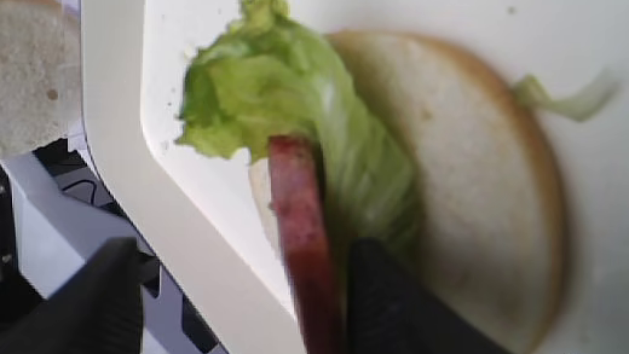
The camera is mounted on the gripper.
> Determine whether the gripper is lined up with the lettuce @ (270,79) to a tolerance of 20 mm.
No.
> How far must the end effector move forward until its tips are level with the lettuce @ (270,79)?
Roughly 20 mm.
